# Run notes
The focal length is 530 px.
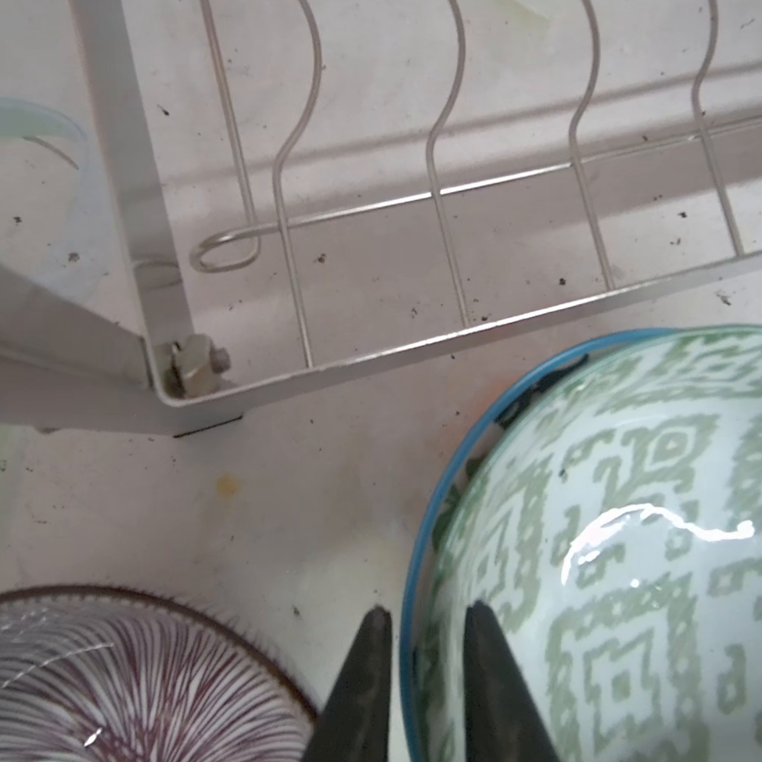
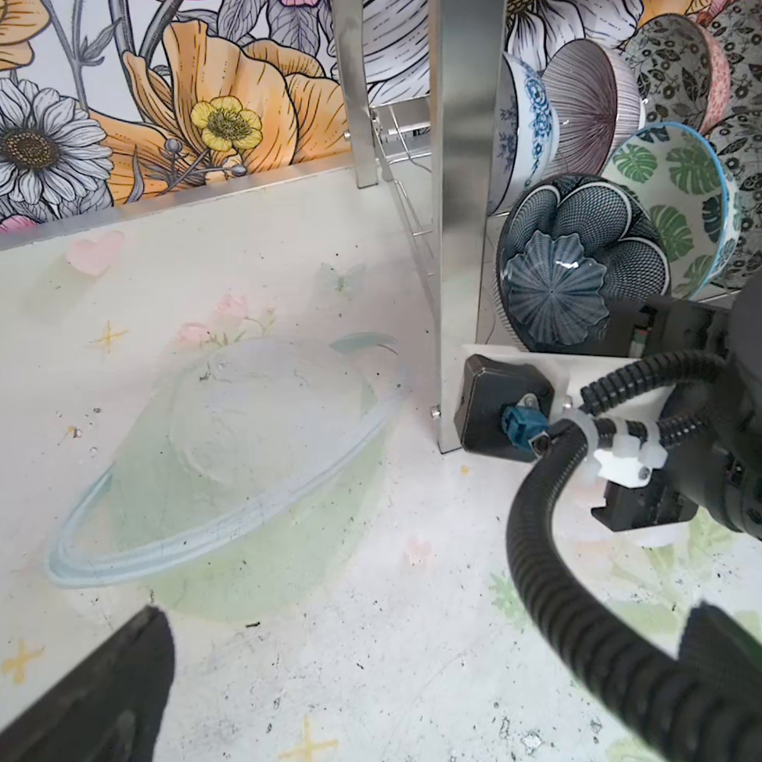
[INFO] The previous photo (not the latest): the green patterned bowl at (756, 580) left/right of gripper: Right.
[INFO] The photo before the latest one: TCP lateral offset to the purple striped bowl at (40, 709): Left by 9.0 cm.
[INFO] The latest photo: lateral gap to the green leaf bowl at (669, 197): Right by 18.5 cm.
